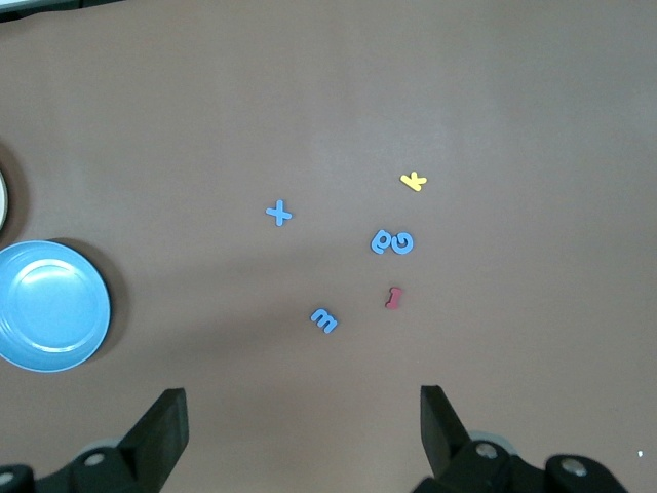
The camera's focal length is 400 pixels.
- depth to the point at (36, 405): 623 millimetres
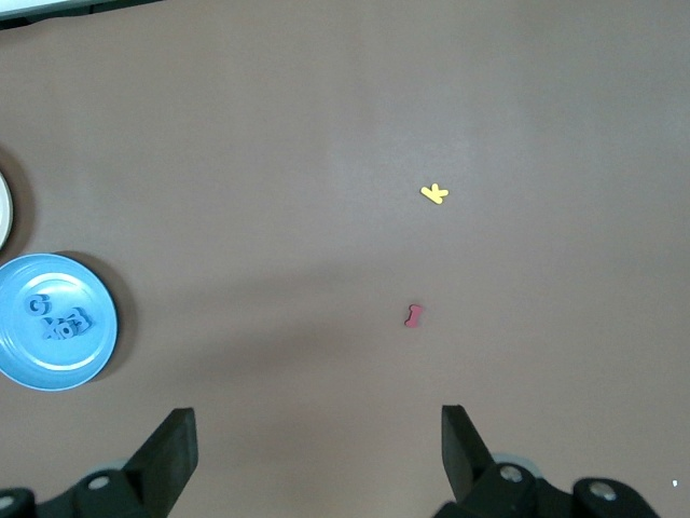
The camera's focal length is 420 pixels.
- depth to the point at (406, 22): 560 millimetres
